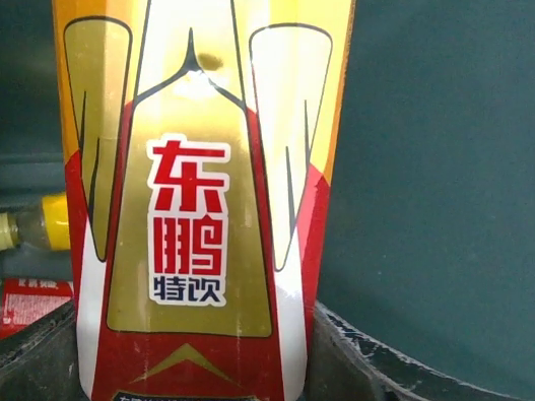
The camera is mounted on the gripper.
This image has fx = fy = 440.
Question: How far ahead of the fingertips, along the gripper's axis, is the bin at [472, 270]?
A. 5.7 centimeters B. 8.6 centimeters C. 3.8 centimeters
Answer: A

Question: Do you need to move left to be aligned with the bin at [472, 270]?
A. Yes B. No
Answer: B

